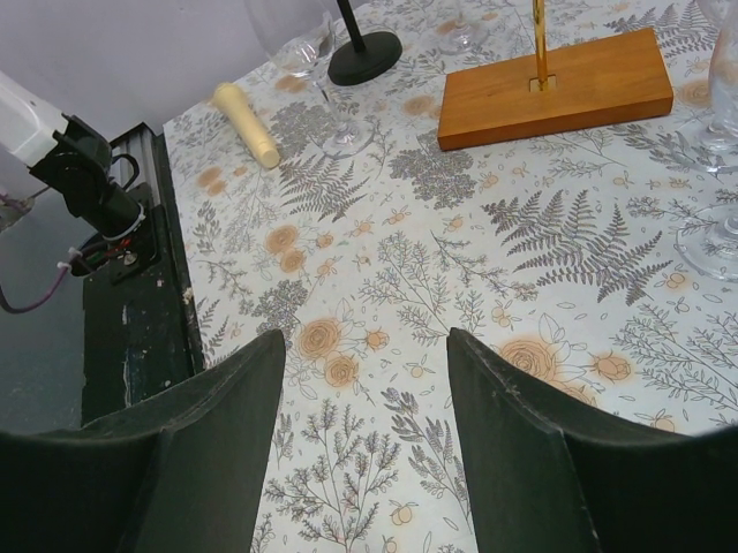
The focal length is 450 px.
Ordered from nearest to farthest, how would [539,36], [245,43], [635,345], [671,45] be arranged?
[635,345] → [539,36] → [671,45] → [245,43]

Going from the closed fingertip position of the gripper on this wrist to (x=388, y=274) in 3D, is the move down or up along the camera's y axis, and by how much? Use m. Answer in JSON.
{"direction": "up", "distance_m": 0.025}

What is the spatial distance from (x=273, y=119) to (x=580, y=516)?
0.685 m

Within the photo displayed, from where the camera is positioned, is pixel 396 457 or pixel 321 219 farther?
pixel 321 219

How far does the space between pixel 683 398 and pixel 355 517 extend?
21.8cm

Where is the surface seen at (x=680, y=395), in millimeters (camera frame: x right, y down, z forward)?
(189, 69, 272)

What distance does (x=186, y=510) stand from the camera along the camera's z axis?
71mm

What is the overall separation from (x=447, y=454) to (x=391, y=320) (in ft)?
0.391

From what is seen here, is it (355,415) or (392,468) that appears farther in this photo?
(355,415)

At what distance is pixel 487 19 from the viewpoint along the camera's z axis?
0.619 m

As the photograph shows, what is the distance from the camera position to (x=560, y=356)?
1.022 ft

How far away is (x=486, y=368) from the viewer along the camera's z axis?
10.7 centimetres

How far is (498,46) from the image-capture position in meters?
0.568

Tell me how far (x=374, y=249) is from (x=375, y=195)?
76 mm

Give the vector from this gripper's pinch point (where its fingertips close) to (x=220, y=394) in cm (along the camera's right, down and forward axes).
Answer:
(-2.8, 0.3, -6.0)

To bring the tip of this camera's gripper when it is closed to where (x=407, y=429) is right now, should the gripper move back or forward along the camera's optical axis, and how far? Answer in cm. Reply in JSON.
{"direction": "forward", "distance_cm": 17.1}

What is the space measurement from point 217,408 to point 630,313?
309 millimetres

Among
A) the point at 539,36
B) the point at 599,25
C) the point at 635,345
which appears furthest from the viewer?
the point at 599,25

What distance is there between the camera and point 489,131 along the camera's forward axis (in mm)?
454

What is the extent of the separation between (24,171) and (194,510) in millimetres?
954

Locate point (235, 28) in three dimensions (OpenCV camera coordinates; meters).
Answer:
(-0.233, -0.442, 0.783)

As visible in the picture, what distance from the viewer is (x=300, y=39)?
45.2cm

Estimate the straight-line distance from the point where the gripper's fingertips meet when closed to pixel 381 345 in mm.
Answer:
222

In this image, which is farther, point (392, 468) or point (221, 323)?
point (221, 323)

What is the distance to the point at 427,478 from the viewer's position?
0.969 ft

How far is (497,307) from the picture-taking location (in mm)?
351

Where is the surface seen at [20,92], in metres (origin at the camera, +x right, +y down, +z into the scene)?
(-0.372, -0.201, 0.478)
